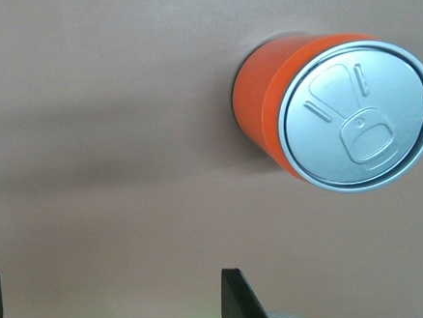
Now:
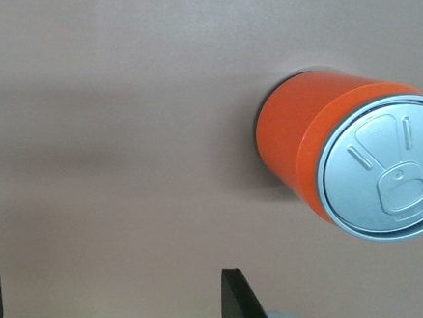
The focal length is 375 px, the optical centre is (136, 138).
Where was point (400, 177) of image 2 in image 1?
[362, 125]
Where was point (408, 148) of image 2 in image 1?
[364, 94]
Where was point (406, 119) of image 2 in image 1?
[357, 66]
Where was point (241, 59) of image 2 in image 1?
[208, 37]
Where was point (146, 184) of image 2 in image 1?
[136, 172]
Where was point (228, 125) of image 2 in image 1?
[206, 103]
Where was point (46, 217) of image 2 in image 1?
[47, 217]
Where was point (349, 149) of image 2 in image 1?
[305, 104]
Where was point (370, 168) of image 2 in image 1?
[330, 120]
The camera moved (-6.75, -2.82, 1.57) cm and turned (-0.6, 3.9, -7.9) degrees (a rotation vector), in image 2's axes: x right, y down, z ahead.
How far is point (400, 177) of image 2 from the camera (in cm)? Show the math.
Match in image 1: (362, 125)
Lens distortion: small
Without the rotation = (362, 125) rotated by (0.6, -3.9, 7.9) degrees = (329, 150)
Shift in x = 329 - 400 = -71 px
Pixels from centre = 329 - 136 = 193 px
Depth = (focal length · move right - pixels from centre · move ahead) / shift = (375 · (-6.75) - 193 · 1.57) / (-71) = (-2531.25 - 303.01) / (-71) = -2834.26 / (-71) = 39.9 cm
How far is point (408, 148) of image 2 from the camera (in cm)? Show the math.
Match in image 1: (364, 94)
Lens distortion: small
Without the rotation = (364, 94) rotated by (0.6, -3.9, 7.9) degrees = (335, 121)
Shift in x = 335 - 408 = -73 px
Pixels from centre = 335 - 136 = 199 px
Depth = (focal length · move right - pixels from centre · move ahead) / shift = (375 · (-6.75) - 199 · 1.57) / (-73) = (-2531.25 - 312.43) / (-73) = -2843.68 / (-73) = 39.0 cm
